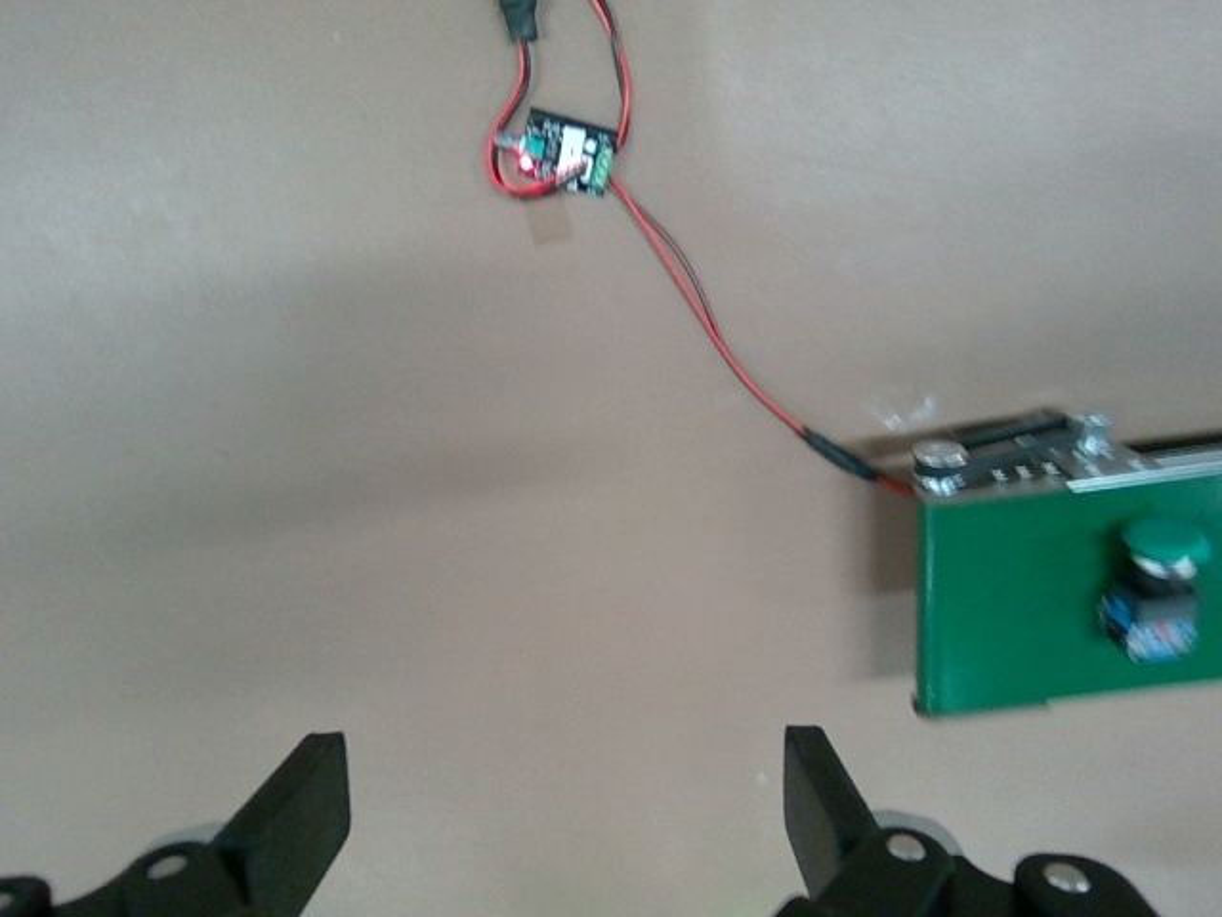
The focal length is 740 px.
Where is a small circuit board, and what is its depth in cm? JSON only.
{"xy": [562, 148], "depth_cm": 40.0}
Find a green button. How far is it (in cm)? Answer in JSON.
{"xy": [1169, 543], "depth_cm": 41.8}
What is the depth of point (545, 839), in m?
0.585
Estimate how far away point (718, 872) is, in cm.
60.2
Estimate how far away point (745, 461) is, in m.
0.476
